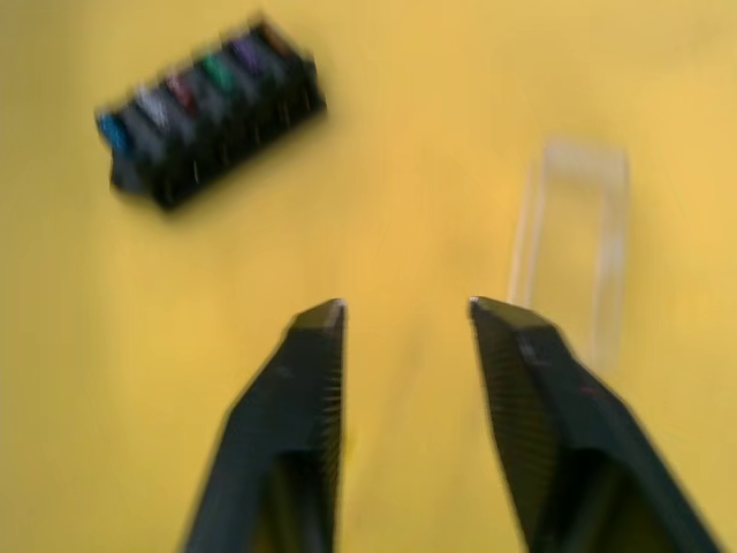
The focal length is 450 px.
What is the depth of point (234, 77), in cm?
19.0
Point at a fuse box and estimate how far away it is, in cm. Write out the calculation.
Location: (205, 106)
Edge pixels: (110, 176), (311, 56)
Apparent size = sqrt((311 - 110)^2 + (176 - 56)^2) = 234 px
Actual size ≈ 10.0 cm
Depth = focal length * actual size / apparent size = 450 * 10.0 / 234 = 19.2 cm
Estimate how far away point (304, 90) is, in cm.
19.9
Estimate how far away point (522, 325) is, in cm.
7.5
